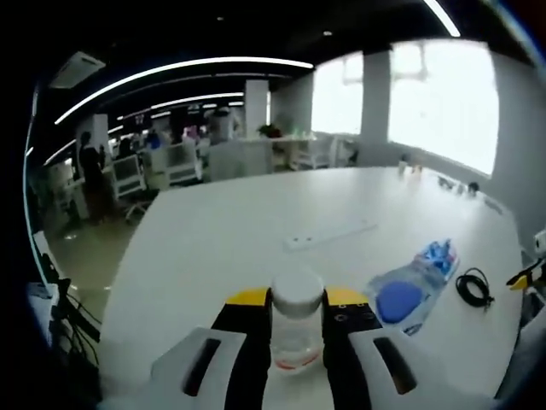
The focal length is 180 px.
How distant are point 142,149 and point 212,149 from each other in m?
2.394

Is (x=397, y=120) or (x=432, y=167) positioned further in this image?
(x=397, y=120)

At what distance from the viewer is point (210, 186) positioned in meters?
0.792

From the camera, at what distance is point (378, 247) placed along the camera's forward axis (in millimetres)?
406

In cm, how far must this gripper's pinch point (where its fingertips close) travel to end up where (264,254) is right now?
27.6

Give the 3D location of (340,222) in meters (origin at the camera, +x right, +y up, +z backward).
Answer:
(0.145, -0.036, -0.516)

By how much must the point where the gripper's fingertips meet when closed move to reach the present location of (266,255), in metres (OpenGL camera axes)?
(-0.051, -0.049, -0.262)

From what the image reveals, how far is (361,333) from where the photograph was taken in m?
0.060

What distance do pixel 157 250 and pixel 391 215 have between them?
0.716m

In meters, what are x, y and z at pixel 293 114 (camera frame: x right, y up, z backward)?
(0.056, 2.810, -4.855)

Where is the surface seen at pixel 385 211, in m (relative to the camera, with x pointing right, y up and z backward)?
(0.334, -0.005, -0.585)

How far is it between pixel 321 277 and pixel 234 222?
30.0cm

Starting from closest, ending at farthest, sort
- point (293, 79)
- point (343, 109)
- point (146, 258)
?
point (146, 258)
point (343, 109)
point (293, 79)

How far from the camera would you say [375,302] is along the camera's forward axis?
0.826 feet

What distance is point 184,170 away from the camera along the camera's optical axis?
6.581 feet

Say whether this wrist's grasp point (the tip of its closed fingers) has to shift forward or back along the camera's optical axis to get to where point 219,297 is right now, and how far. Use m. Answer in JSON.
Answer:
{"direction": "forward", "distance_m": 0.151}

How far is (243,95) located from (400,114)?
4.808 metres

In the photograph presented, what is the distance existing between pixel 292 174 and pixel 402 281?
779 mm

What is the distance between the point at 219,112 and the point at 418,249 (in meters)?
2.611

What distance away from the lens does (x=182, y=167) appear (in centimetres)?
197.8

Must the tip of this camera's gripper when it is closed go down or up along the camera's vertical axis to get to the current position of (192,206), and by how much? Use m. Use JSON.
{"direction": "up", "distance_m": 0.064}

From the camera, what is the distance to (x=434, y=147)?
1.728 meters

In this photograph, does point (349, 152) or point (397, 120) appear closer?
point (397, 120)

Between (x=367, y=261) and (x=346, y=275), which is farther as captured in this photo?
(x=367, y=261)

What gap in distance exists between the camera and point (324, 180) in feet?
2.853

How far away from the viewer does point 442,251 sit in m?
0.335

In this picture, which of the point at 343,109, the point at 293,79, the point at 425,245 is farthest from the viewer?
the point at 293,79
